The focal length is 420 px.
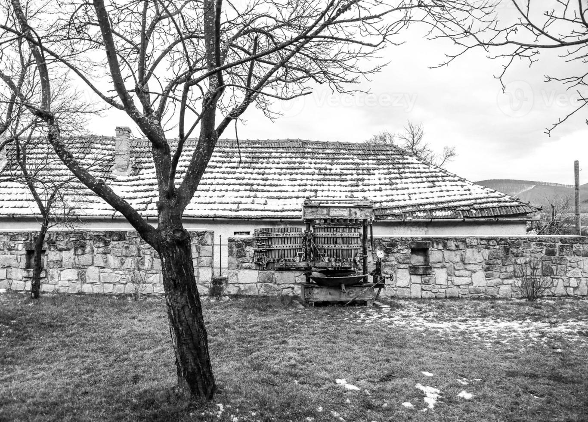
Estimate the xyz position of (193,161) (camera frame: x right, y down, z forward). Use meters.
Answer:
(-1.03, -0.51, 4.26)

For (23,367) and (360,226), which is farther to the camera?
(360,226)

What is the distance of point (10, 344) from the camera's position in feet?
18.3

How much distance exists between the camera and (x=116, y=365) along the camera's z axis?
16.0ft

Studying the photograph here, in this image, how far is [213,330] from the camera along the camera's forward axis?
6.41 metres

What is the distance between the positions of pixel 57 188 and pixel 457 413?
6.23m

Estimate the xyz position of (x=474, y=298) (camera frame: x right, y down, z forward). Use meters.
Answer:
(3.90, 1.88, 9.00)

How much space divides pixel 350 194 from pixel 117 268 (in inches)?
266

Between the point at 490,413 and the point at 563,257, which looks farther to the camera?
the point at 563,257

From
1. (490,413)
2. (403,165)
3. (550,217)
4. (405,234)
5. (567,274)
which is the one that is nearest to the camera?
(490,413)

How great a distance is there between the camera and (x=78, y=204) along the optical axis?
1117 cm

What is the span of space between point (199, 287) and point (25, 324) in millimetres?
3187

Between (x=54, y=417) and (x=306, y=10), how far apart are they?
4610 millimetres

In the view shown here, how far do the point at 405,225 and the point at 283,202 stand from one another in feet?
11.4

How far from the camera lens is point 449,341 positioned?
5867 mm

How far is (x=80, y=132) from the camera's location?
9547 millimetres

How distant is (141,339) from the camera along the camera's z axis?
19.5 ft

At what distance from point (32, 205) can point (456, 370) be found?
1179 cm

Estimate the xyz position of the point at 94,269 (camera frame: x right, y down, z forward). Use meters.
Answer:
(-4.28, 1.26, 8.93)

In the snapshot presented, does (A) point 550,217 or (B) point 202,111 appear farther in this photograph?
(A) point 550,217

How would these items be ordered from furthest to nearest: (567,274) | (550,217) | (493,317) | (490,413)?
(550,217) → (567,274) → (493,317) → (490,413)

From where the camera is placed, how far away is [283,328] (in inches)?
258

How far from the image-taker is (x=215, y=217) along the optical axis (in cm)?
1129
